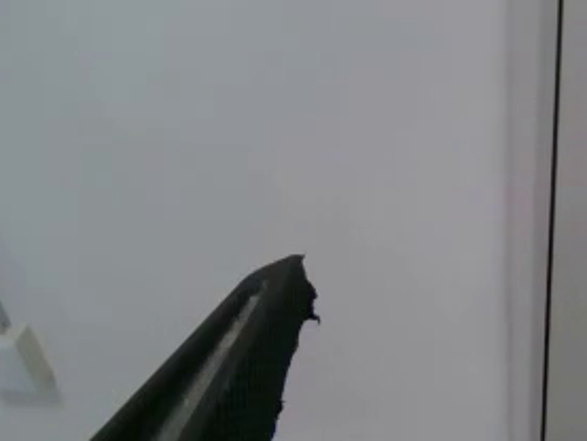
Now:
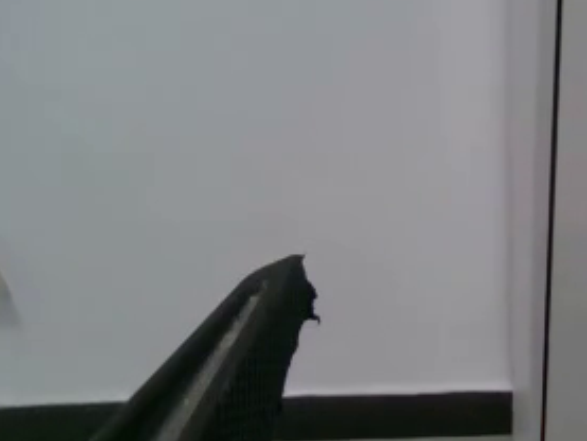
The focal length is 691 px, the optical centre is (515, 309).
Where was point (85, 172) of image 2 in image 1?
[127, 278]
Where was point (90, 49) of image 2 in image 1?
[134, 177]
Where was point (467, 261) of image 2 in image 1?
[471, 351]
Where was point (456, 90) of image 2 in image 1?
[463, 210]
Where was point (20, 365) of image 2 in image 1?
[61, 439]
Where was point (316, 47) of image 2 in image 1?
[338, 175]
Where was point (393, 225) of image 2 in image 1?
[404, 321]
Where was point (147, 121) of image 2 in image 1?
[184, 236]
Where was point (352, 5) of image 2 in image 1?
[371, 140]
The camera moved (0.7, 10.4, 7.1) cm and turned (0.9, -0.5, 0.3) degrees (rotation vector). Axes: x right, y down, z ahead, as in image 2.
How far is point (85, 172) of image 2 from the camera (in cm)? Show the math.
Same point in image 1: (127, 278)
Lens distortion: small
Corrected for the turn = (127, 278) rotated by (-0.9, 0.5, -0.3) degrees = (135, 291)
Disparity in y = 291 - 172 = 119 px
Pixels from centre = 291 - 309 = -18 px
Depth = (focal length * move down - pixels from centre * move ahead) / disparity = (691 * 10.4 - (-18) * 7.1) / 119 = (7186.4 - (-127.8)) / 119 = 7314.2 / 119 = 61.5 cm
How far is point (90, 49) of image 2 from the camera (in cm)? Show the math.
Same point in image 1: (134, 177)
Lens distortion: too large to triangulate
Depth by eye ≈ 56.3 cm
